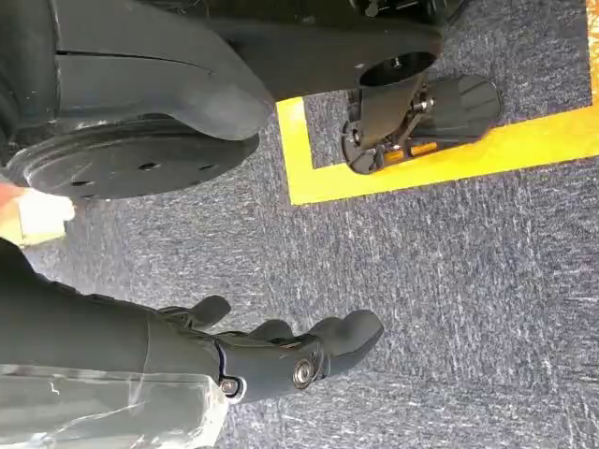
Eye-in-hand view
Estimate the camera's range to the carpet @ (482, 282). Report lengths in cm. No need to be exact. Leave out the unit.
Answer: 59
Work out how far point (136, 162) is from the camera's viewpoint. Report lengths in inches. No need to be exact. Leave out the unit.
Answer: 6
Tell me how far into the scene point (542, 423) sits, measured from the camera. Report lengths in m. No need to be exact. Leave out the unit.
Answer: 0.57
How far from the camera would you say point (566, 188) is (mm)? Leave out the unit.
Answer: 527
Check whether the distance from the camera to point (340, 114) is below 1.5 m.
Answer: Yes
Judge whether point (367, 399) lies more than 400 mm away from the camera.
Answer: Yes
